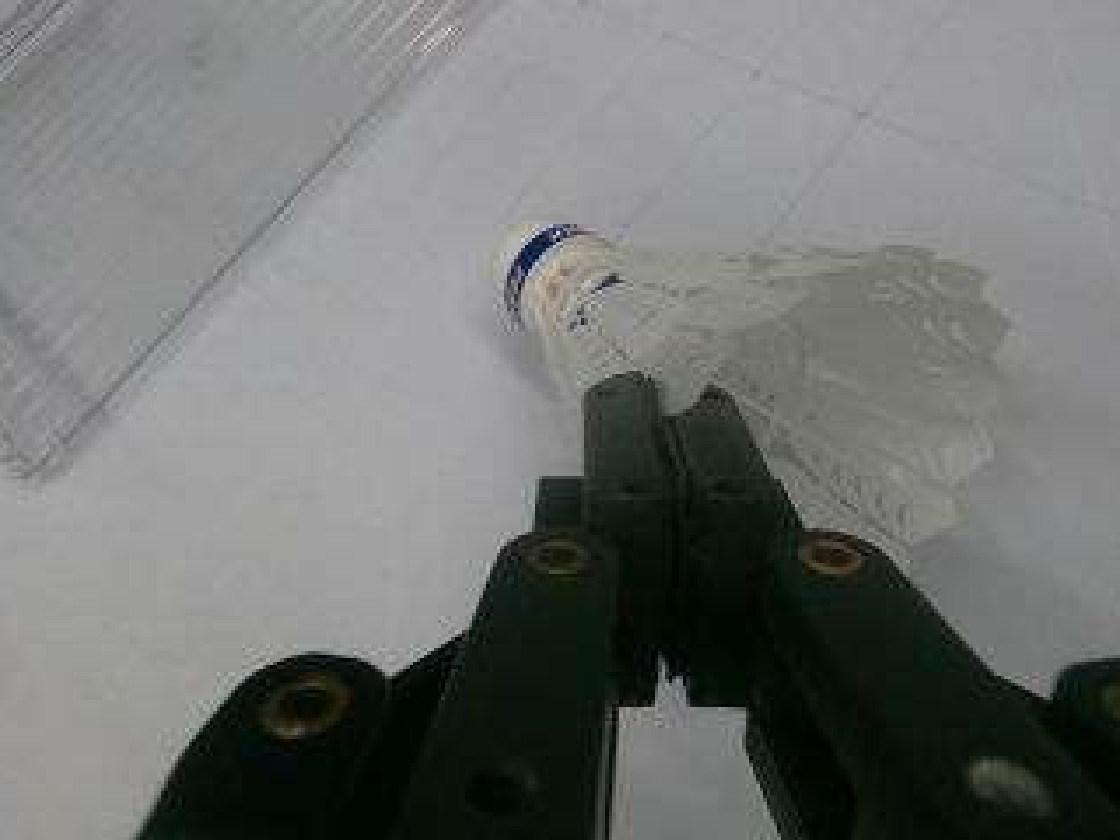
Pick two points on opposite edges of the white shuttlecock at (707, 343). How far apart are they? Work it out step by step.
Physical span ≈ 9.8 cm
Opposite edges: (493, 276), (987, 432)
Span in pixels = sqrt((987 - 493)^2 + (432 - 276)^2) = 518 px
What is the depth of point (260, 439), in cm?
18.9
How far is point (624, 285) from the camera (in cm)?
12.9
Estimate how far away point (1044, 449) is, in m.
0.14
